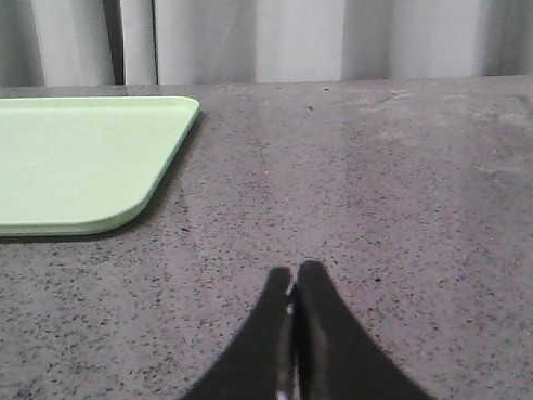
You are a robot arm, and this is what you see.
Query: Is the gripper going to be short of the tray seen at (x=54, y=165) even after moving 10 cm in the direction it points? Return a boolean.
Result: True
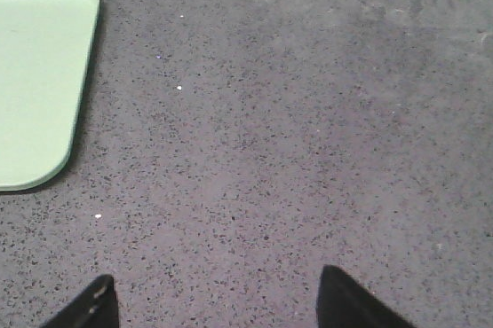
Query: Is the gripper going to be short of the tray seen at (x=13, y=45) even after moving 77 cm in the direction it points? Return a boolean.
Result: False
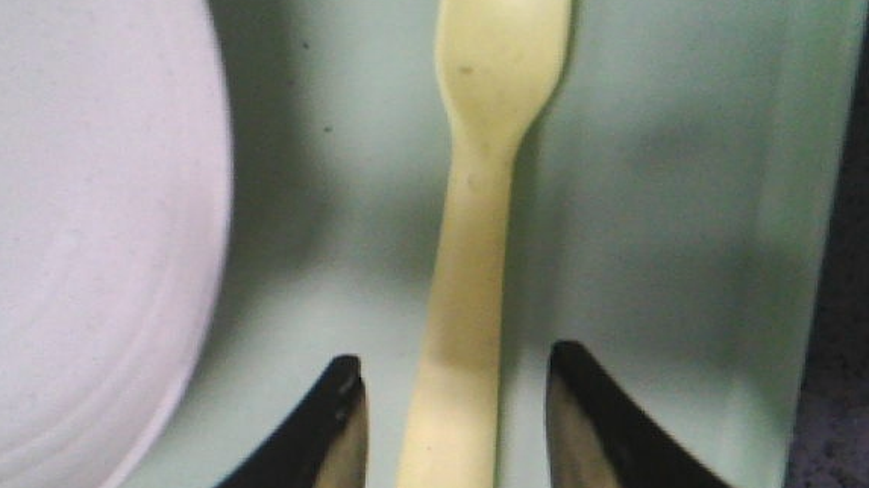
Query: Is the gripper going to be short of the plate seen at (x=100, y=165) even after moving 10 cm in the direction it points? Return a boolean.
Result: False
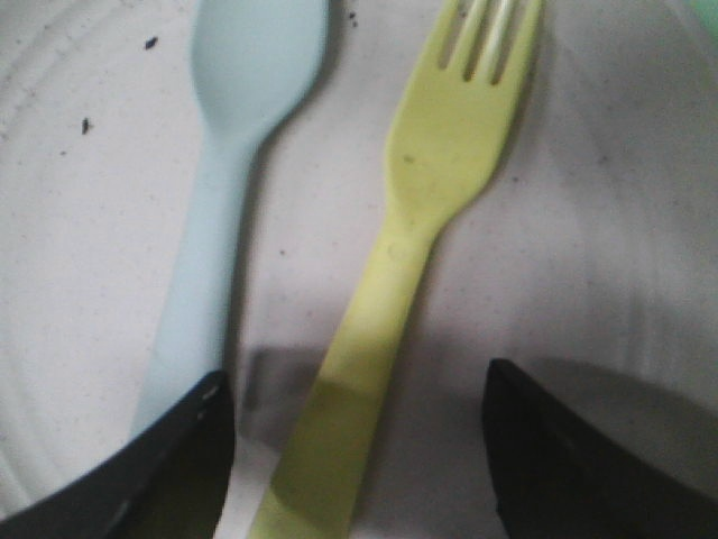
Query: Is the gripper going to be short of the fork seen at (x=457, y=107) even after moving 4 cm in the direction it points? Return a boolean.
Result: False
